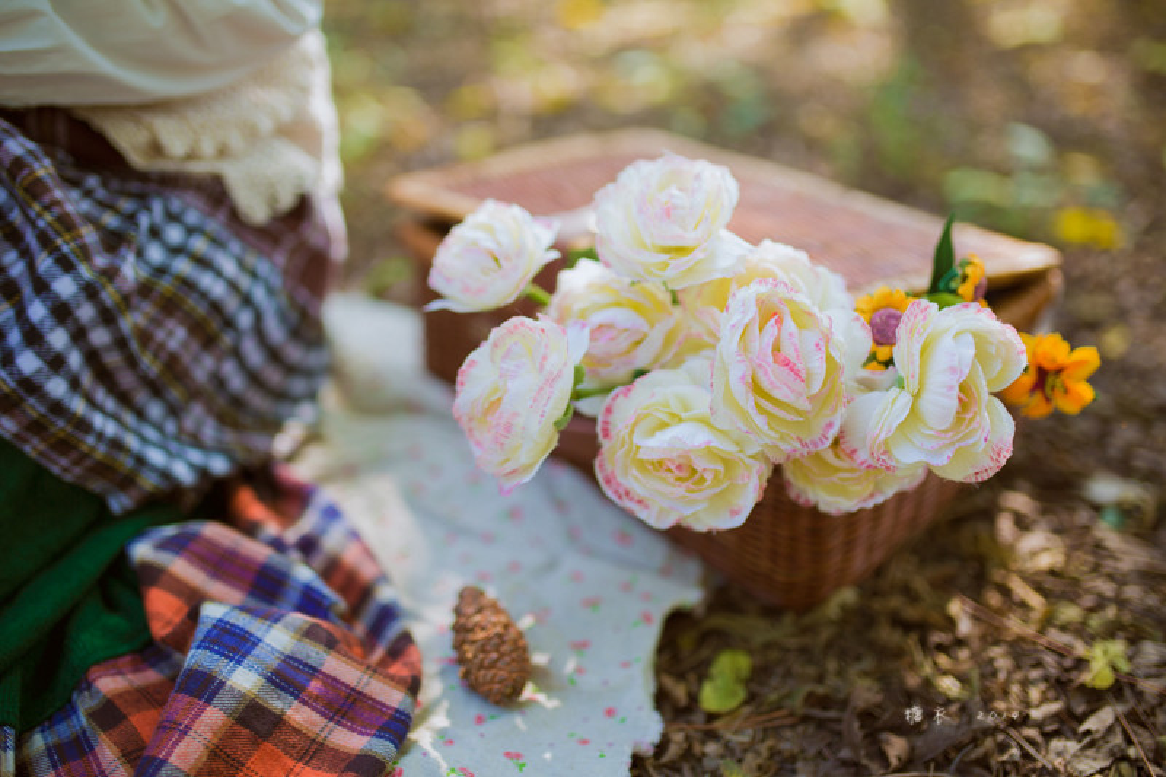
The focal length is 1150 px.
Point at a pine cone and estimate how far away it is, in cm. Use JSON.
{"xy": [488, 647], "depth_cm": 62.2}
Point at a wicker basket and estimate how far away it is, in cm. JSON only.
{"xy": [773, 212], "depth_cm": 78.8}
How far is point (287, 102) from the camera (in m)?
0.732
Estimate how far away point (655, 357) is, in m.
0.579
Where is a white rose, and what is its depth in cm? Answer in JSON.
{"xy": [942, 395], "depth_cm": 50.3}
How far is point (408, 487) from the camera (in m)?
0.788
